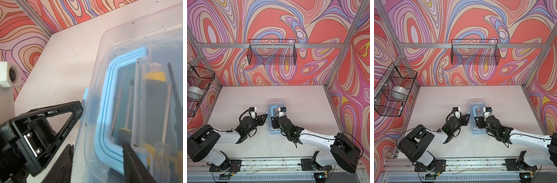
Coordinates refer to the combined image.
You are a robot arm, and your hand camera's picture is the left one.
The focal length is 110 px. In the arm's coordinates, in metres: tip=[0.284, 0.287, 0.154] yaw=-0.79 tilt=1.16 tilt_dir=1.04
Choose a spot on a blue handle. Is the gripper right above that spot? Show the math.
Blue handle: pixel (103, 98)
Going straight down, the gripper lands at: (109, 153)
Offset right in the picture ≈ -0.001 m
Offset up in the picture ≈ 0.057 m
Picture right, in the arm's axes = (cos(yaw), sin(yaw)) = (cos(-0.79), sin(-0.79)) = (0.704, -0.710)
Picture up, in the arm's axes = (-sin(yaw), cos(yaw)) = (0.710, 0.704)
Move = offset right × picture right + offset up × picture up = -0.001 × (0.704, -0.710) + 0.057 × (0.710, 0.704) = (0.040, 0.041) m
Goal = tip + move = (0.284, 0.287) + (0.040, 0.041) = (0.324, 0.328) m
Length of the move = √(0.040² + 0.041²) = 0.057 m
Lined up (within 0.02 m)? 0.057 ≥ 0.02, so no
